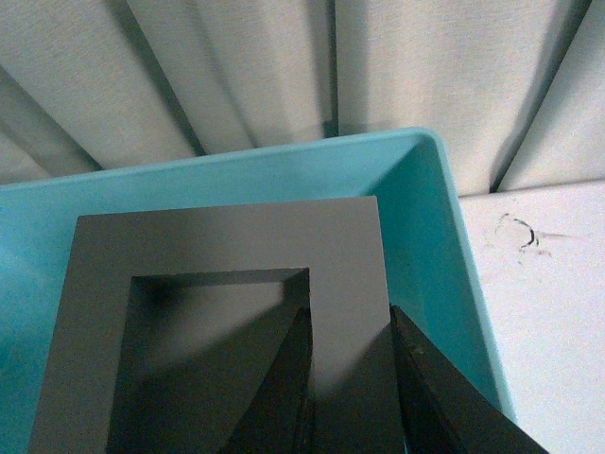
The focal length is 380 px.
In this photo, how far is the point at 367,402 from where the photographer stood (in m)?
0.083

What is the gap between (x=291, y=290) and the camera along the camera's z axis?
0.109m

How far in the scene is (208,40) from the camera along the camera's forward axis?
0.164 metres

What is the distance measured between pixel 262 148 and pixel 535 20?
140mm

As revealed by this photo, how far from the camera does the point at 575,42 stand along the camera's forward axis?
0.177 meters

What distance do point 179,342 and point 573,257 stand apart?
258mm

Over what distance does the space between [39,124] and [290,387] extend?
0.244m

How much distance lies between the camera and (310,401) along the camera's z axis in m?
0.083

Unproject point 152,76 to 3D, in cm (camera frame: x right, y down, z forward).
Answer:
(-7.9, -8.2, 19.8)

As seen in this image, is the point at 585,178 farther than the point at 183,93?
Yes

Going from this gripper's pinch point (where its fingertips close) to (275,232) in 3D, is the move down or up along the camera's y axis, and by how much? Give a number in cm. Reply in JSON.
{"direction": "up", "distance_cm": 2.2}

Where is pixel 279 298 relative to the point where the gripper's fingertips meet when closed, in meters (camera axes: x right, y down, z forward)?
(-0.015, -0.003, 0.009)

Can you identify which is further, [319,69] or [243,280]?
[319,69]

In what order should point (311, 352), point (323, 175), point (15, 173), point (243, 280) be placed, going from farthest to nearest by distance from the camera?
1. point (15, 173)
2. point (323, 175)
3. point (243, 280)
4. point (311, 352)

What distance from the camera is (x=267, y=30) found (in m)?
0.159

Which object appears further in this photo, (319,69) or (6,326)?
(6,326)

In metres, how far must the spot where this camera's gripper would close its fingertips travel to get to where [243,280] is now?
0.027

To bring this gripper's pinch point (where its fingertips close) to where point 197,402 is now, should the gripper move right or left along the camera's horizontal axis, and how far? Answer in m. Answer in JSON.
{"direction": "left", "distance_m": 0.037}

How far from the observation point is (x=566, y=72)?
0.621 ft

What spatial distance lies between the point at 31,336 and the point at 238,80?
267 millimetres

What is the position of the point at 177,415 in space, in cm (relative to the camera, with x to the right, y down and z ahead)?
(-3.4, 5.0, 10.1)

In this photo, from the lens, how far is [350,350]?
8.9 cm

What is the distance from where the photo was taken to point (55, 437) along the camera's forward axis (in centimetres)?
9.0

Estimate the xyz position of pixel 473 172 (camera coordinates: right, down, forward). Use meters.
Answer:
(0.120, -0.041, 0.263)

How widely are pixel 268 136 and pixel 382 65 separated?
72mm

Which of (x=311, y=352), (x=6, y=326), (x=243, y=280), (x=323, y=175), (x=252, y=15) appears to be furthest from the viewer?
(x=6, y=326)

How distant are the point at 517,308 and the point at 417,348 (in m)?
0.196
